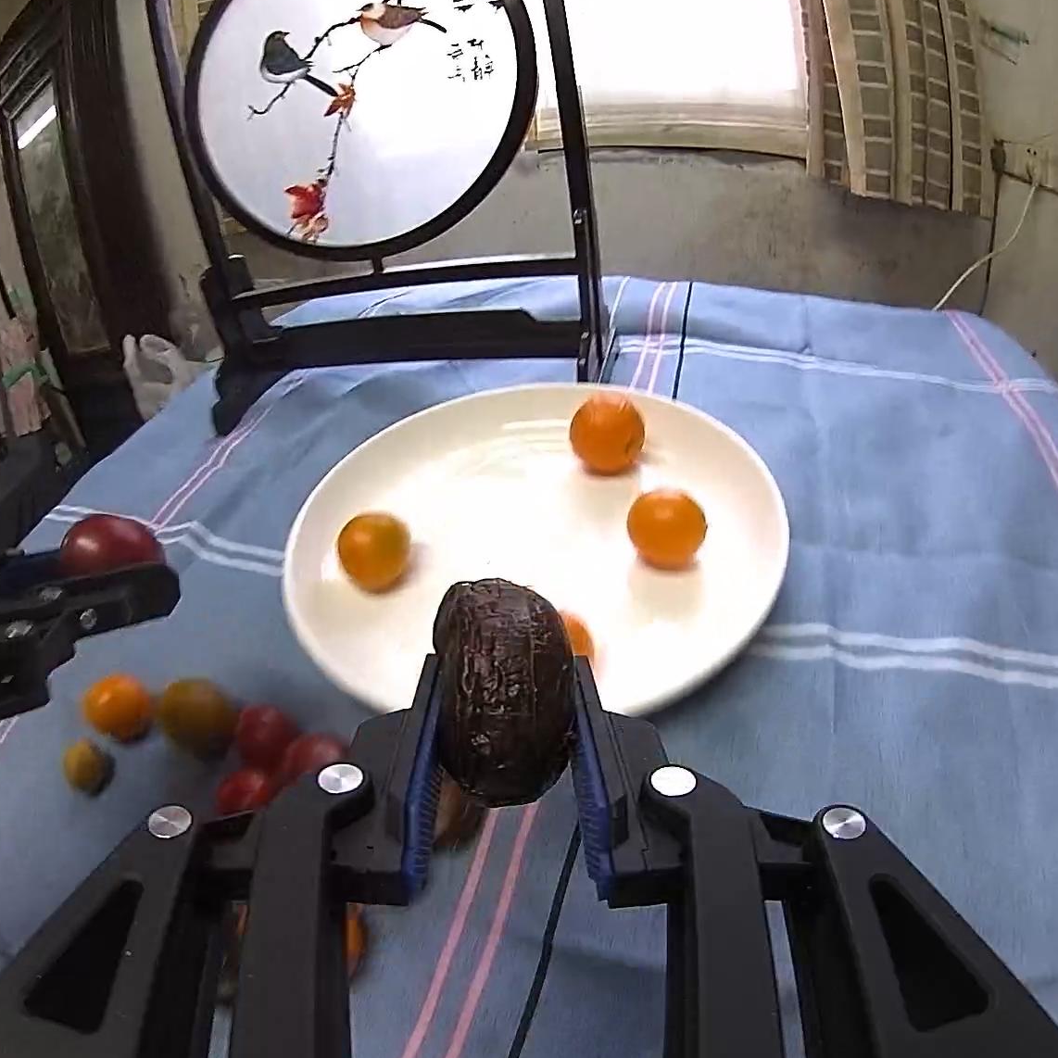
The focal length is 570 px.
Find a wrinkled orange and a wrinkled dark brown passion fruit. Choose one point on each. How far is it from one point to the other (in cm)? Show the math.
Wrinkled orange: pixel (373, 547), depth ≈ 27.8 cm
Wrinkled dark brown passion fruit: pixel (502, 643), depth ≈ 9.9 cm
Difference across the image ≈ 6.6 cm
Depth difference = 27.8 − 9.9 = 17.9 cm
Total distance = √(difference across the image² + depth difference²) = √(6.6² + 17.9²) = 19.1 cm
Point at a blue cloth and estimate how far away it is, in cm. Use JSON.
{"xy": [976, 660], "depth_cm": 19.9}
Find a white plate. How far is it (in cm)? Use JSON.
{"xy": [492, 493], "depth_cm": 34.4}
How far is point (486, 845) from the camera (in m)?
0.19
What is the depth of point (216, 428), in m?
0.49
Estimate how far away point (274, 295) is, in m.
0.46
